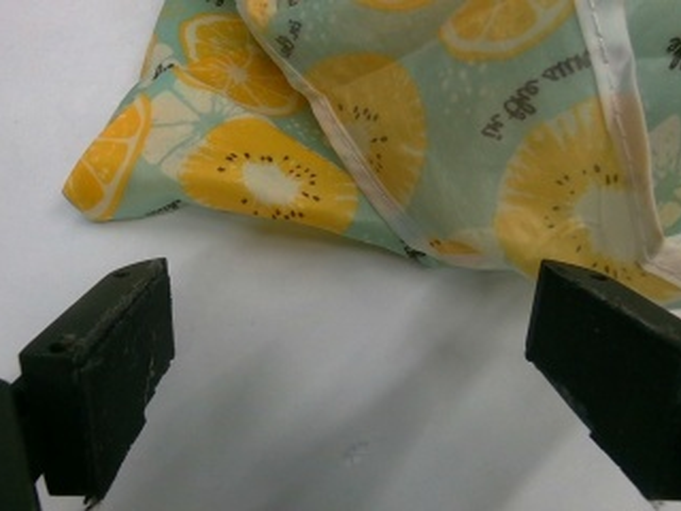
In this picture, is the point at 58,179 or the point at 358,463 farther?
the point at 58,179

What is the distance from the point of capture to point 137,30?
177mm

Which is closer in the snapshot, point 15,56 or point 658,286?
point 658,286

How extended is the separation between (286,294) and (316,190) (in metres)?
0.03

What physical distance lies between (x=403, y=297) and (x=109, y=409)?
3.61 inches

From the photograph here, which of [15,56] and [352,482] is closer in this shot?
[352,482]

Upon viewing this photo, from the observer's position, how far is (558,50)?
9.3 cm

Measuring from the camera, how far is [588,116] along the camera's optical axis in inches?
3.83

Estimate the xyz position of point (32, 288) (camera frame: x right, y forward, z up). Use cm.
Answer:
(-9.3, 13.2, -1.0)

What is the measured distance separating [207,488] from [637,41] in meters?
0.14

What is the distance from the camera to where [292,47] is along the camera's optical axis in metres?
0.13

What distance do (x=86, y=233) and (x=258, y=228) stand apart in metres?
0.06

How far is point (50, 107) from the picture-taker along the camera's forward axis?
159 millimetres

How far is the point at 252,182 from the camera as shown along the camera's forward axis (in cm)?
12.2

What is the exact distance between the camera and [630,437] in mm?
75

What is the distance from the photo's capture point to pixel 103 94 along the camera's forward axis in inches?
6.42

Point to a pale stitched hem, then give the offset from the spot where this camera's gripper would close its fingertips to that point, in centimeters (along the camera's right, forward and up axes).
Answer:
(622, 118), offset (5.5, -1.7, 3.5)

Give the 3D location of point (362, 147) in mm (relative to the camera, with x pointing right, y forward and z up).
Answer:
(6, 126, 29)
